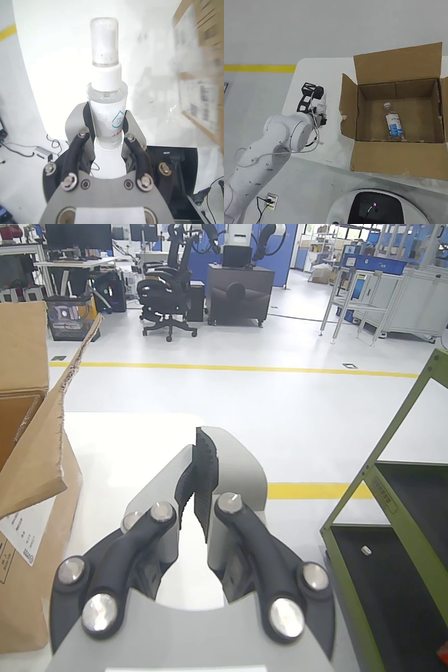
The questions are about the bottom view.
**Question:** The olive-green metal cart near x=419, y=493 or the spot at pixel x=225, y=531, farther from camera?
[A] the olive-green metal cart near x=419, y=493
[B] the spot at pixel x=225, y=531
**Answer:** A

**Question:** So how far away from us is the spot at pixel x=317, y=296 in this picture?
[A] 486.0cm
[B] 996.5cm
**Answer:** A

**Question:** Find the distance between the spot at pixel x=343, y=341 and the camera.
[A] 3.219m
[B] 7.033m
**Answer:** A

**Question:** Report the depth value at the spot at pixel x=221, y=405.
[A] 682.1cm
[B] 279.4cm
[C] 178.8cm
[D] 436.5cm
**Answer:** C

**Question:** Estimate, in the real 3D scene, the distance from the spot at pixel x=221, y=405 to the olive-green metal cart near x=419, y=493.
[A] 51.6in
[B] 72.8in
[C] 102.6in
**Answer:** A

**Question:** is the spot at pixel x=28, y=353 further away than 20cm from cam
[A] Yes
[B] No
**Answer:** A

